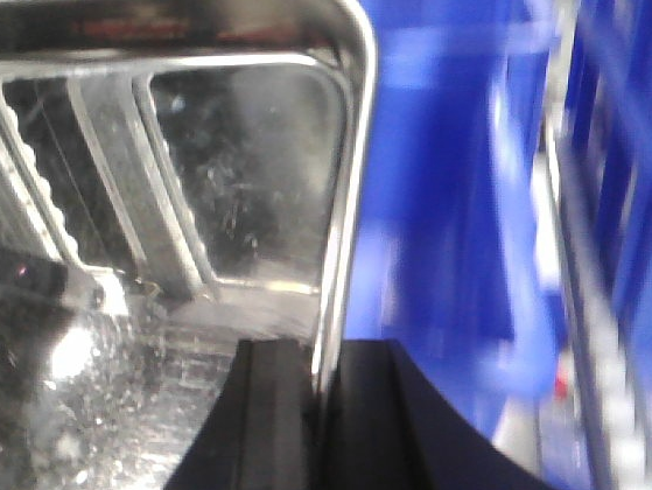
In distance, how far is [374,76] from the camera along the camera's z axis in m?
0.153

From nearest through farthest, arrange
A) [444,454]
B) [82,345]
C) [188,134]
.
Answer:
[444,454], [188,134], [82,345]

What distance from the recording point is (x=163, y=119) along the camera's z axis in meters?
0.219

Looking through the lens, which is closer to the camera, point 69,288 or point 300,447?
point 300,447

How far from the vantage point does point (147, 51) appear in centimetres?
19.2

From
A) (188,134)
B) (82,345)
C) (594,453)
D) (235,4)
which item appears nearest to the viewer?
(235,4)

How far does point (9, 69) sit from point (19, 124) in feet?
0.093

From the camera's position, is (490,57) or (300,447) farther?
(490,57)

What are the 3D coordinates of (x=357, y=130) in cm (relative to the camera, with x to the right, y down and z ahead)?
(0.7, -2.7, 13.6)

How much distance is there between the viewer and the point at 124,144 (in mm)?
235

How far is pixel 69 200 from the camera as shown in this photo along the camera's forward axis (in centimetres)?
26.4

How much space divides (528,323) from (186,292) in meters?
0.150

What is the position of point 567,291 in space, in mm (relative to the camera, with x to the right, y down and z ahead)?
(214, 41, 529)

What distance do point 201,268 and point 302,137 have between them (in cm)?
9.2

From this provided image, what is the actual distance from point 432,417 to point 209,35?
0.140m

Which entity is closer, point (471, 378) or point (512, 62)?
point (471, 378)

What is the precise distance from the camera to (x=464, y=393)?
0.252 m

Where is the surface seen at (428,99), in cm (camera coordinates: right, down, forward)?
(8.5, -12.1, 48.3)

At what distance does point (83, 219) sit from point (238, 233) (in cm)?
8.9

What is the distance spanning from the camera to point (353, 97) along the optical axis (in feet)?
0.569

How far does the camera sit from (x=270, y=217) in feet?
0.710

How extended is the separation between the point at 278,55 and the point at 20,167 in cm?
14.6

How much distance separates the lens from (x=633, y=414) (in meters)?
0.424
